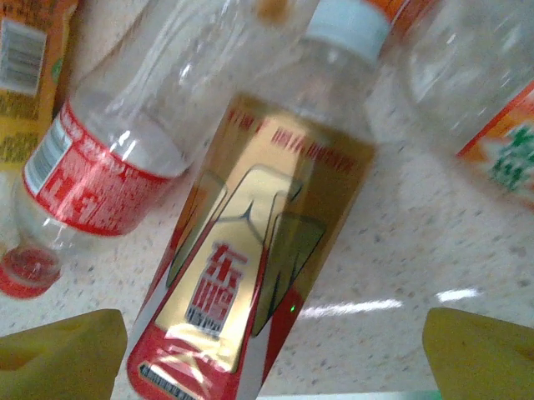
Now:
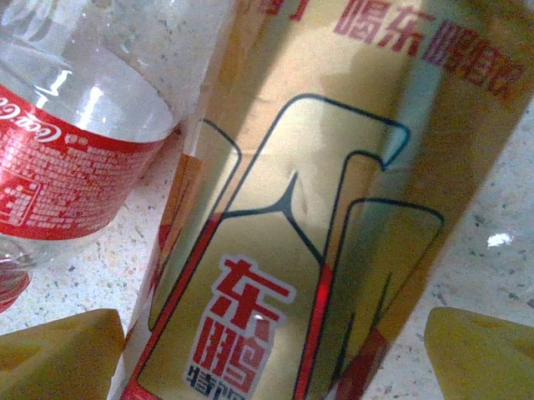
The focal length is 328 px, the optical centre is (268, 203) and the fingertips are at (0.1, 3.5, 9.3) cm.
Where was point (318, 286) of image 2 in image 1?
[261, 258]
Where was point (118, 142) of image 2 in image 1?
[153, 176]
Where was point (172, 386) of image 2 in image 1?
[177, 322]
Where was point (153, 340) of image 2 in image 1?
[168, 294]
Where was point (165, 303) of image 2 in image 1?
[178, 271]
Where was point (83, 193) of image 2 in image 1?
[126, 206]
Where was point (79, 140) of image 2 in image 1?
[133, 173]
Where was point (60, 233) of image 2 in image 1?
[106, 231]
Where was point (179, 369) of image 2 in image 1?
[183, 310]
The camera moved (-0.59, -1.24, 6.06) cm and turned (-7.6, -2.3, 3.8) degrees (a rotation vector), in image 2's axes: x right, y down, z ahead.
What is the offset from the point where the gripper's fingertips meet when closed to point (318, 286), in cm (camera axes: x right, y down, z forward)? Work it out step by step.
Match in image 1: (261, 258)
Lens distortion: small
With the camera's turn undone = (261, 258) rotated by (7.6, 2.3, -3.8) degrees = (276, 214)
Disparity in y = 214 - 286 = -72 px
Pixels from centre = 214 - 203 = 11 px
Depth = (focal length * move down - pixels from centre * move ahead) / disparity = (328 * (-1.24) - 11 * 6.06) / (-72) = (-406.72 - 66.66) / (-72) = -473.38 / (-72) = 6.6 cm
Right of the camera = (x - centre x) * depth / focal length = (318 - 268) * 6.6 / 328 = 1.0 cm
Down from the camera = (y - centre y) * depth / focal length = (286 - 203) * 6.6 / 328 = 1.7 cm
From the fingertips = (right, down, depth) - fingertips = (1.0, 1.7, 6.6) - (0.1, 3.5, 9.3) = (0.9, -1.8, -2.7) cm
Between the fingers? no
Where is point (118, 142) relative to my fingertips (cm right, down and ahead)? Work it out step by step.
Match in image 1: (153, 176)
Lens distortion: small
With the camera's turn undone = (153, 176) rotated by (7.6, 2.3, -3.8) degrees = (163, 140)
Disparity in x = 163 - 118 = 45 px
Pixels from centre = 163 - 268 = -105 px
Depth = (focal length * move right - pixels from centre * move ahead) / disparity = (328 * (-0.59) - (-105) * 6.06) / 45 = (-193.52 - (-636.3)) / 45 = 442.78 / 45 = 9.8 cm
Right of the camera = (x - centre x) * depth / focal length = (118 - 268) * 9.8 / 328 = -4.5 cm
Down from the camera = (y - centre y) * depth / focal length = (142 - 203) * 9.8 / 328 = -1.8 cm
From the fingertips = (right, down, depth) - fingertips = (-4.5, -1.8, 9.8) - (0.1, 3.5, 9.3) = (-4.6, -5.3, 0.5) cm
Between the fingers? no
